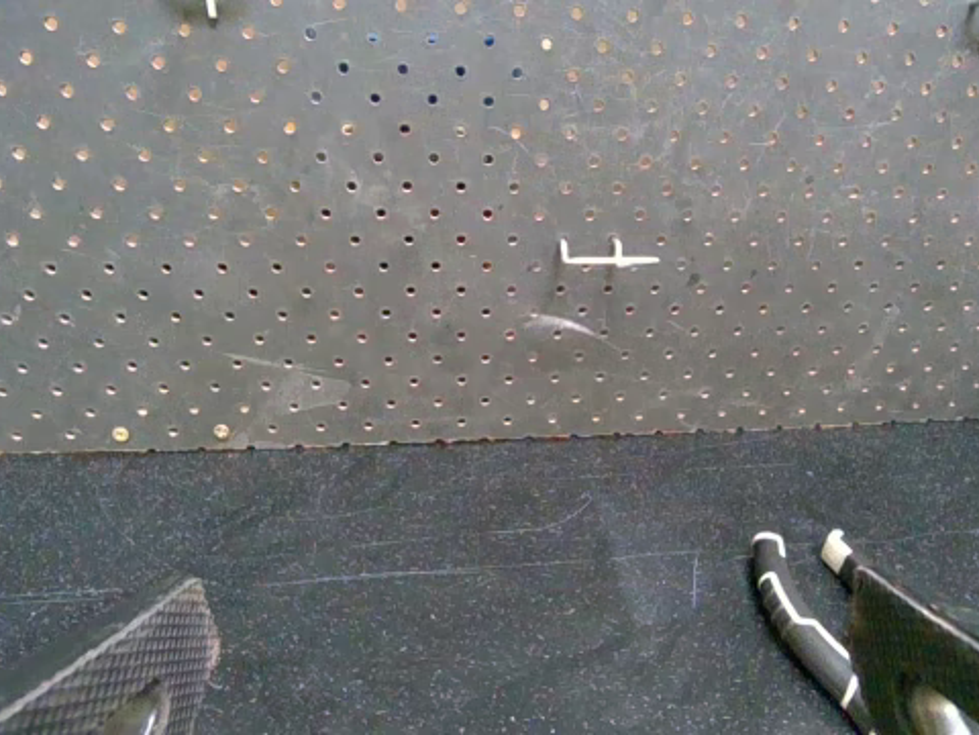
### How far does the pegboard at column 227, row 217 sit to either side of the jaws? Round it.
15cm to the left

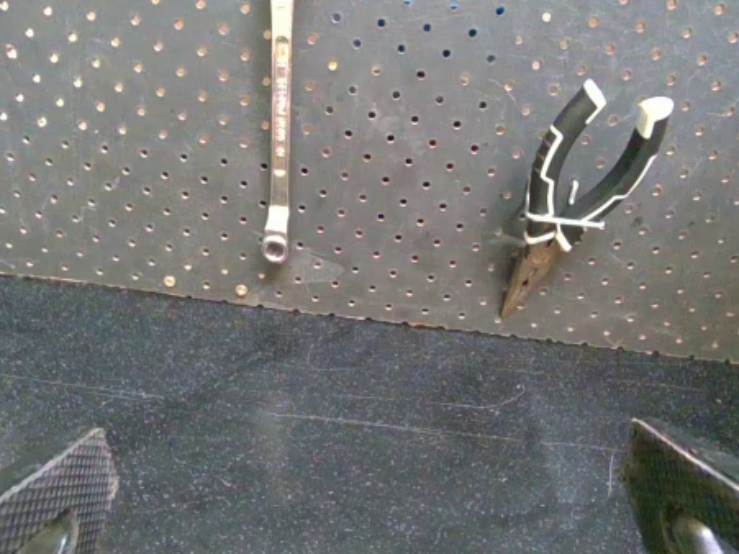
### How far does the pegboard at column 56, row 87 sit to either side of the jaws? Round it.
20cm to the left

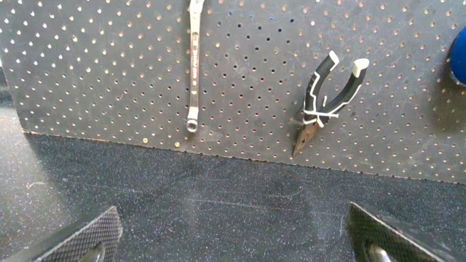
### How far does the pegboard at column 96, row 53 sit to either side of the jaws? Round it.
20cm to the left

